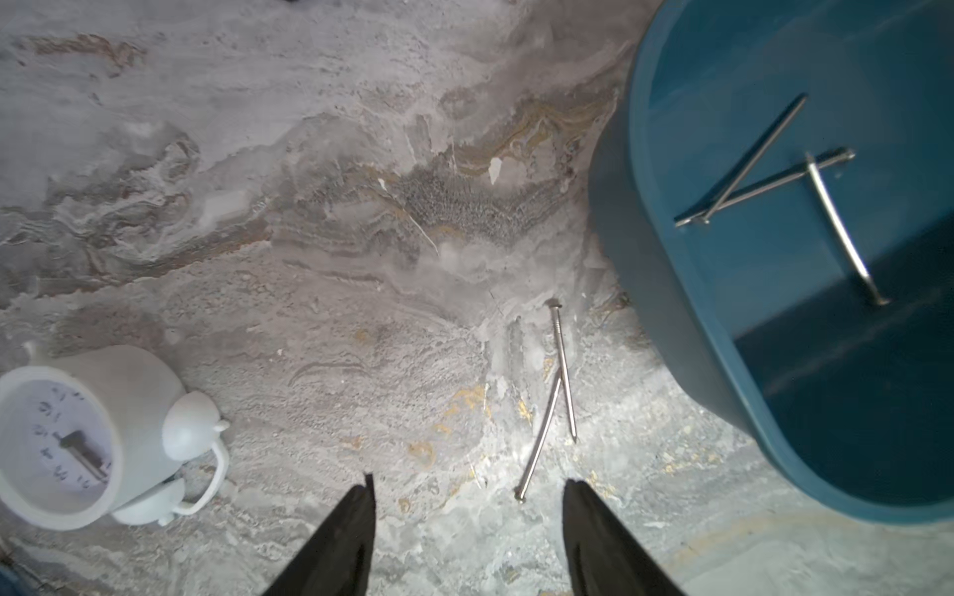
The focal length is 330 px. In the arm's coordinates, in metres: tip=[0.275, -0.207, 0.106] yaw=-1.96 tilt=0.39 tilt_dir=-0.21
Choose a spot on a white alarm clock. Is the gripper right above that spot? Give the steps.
White alarm clock: pixel (104, 425)
Going straight down, the gripper lands at: (483, 382)
Offset right in the picture ≈ -0.204 m
Offset up in the picture ≈ -0.018 m
Picture right, in the arm's axes = (cos(yaw), sin(yaw)) = (cos(-1.96), sin(-1.96)) = (-0.379, -0.925)
Picture up, in the arm's axes = (-sin(yaw), cos(yaw)) = (0.925, -0.379)
Move = offset right * picture right + offset up * picture up = -0.204 * (-0.379, -0.925) + (-0.018) * (0.925, -0.379) = (0.061, 0.196) m
Goal = tip + move = (0.275, -0.207) + (0.061, 0.196) = (0.336, -0.011) m
Length of the move = sqrt(0.061^2 + 0.196^2) = 0.205 m
Lined up (within 0.02 m)? 0.205 >= 0.02, so no
